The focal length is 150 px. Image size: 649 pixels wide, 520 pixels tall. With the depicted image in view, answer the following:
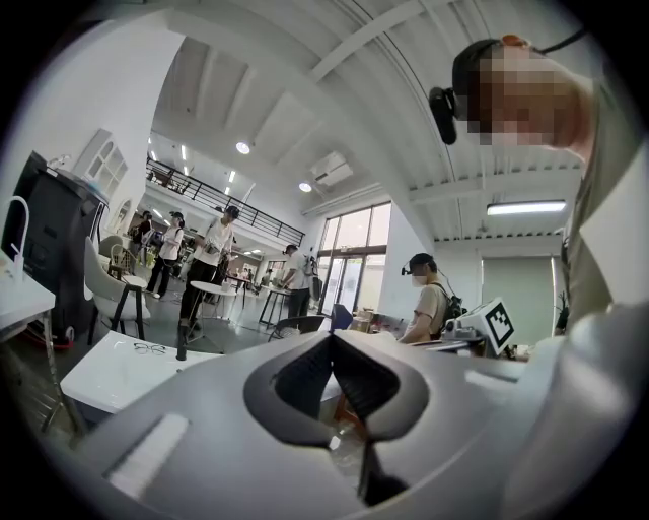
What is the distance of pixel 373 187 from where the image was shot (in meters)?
4.761

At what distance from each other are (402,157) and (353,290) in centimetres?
410.4

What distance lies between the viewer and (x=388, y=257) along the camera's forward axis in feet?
13.333

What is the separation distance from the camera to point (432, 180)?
1.678 m

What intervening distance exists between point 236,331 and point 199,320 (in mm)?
588

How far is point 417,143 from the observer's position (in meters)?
1.277

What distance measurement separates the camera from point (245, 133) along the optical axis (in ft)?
14.558

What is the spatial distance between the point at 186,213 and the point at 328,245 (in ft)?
18.388

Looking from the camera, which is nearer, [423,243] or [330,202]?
[423,243]

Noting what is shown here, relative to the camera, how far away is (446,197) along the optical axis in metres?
1.655

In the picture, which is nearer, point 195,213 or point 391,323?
point 391,323

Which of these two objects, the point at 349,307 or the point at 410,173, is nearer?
the point at 410,173

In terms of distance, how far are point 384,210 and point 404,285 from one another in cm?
272.2

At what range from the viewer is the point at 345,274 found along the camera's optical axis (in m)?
5.444

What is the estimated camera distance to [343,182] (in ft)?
19.513

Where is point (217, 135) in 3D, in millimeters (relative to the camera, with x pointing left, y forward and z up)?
(4352, 4359, 4907)

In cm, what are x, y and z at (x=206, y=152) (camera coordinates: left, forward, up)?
(479.0, 445.2, 420.9)
